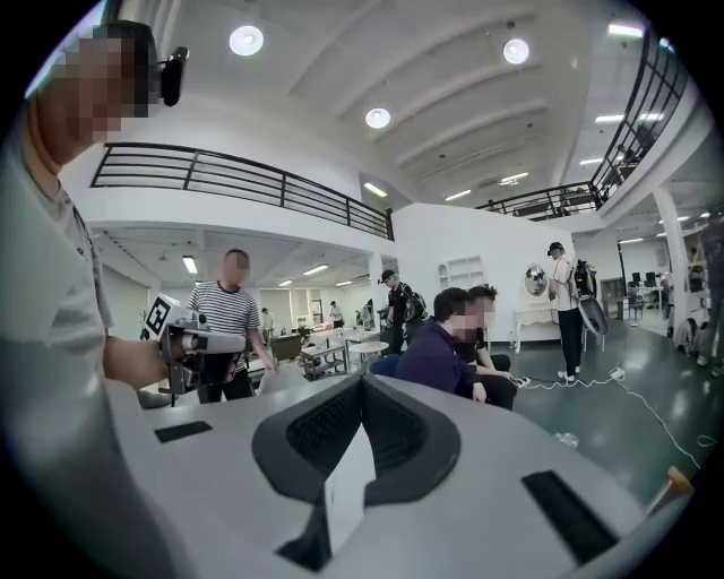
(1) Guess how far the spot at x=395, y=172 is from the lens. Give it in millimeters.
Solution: 5177
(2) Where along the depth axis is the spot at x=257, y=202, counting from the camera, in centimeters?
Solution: 211.2
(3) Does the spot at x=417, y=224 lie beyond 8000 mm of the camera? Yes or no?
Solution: No.
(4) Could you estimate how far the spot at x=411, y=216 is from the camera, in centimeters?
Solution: 409.4
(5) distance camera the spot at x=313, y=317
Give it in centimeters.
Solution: 697.5
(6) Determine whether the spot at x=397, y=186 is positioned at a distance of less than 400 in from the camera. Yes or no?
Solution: Yes.
